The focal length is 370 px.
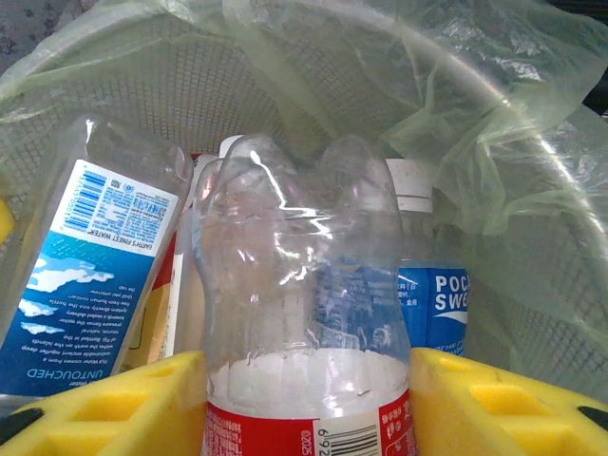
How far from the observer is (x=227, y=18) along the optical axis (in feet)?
0.385

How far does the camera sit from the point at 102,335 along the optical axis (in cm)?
14.9

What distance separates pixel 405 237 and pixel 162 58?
0.112 metres

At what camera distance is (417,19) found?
96mm

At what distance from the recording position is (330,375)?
0.082 m

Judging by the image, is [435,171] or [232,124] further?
[232,124]

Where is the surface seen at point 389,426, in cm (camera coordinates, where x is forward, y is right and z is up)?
(8.2, 1.9, -4.4)

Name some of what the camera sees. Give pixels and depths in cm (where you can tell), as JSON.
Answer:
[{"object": "clear bottle", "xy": [304, 313]}, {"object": "blue-labelled bottle", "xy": [86, 256], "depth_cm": 14.2}, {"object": "pocari sweat bottle", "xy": [433, 285], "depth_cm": 12.8}]

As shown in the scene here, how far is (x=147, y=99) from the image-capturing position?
0.511 ft

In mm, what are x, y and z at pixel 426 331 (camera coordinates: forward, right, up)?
(124, 41, -35)

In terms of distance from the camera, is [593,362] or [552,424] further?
[593,362]

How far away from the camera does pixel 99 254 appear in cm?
14.4

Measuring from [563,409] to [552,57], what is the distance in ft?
0.258

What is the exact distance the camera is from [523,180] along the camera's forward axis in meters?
0.091

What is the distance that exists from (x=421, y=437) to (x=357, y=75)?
0.104 metres

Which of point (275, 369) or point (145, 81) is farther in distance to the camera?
point (145, 81)

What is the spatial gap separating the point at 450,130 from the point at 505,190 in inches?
0.92

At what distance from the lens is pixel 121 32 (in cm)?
12.9
